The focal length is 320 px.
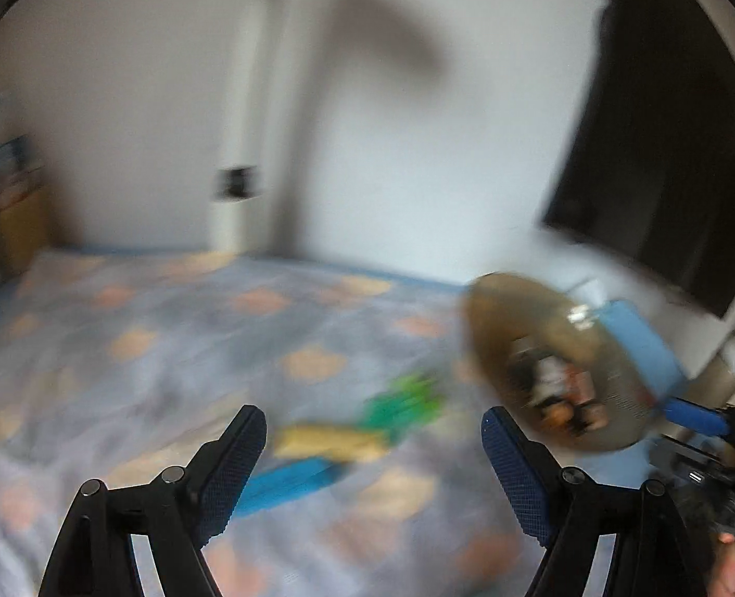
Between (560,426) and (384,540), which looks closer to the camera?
(384,540)

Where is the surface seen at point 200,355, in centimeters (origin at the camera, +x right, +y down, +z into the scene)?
(-15.2, 4.9, 25.8)

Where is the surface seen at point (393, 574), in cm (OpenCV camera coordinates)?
(1.7, 18.5, 15.5)

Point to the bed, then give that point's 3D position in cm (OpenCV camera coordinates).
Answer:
(114, 340), at (-25.9, 3.7, 25.0)

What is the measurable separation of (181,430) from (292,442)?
9.2 cm

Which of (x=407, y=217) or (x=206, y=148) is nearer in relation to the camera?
(x=206, y=148)

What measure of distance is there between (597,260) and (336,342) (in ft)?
1.619

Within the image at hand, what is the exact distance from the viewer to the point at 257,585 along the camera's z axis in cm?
13.1

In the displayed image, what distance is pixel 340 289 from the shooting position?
1.235 ft

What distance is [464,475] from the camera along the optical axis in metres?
0.230

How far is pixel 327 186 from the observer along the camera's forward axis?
381 mm

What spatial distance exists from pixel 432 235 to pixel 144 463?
1.393ft

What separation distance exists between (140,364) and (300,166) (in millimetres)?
283

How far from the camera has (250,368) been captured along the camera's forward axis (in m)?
0.271

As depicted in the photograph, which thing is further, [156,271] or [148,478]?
[156,271]

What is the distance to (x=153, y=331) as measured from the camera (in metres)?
0.264

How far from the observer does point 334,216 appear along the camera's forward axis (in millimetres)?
408

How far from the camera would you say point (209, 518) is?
59mm
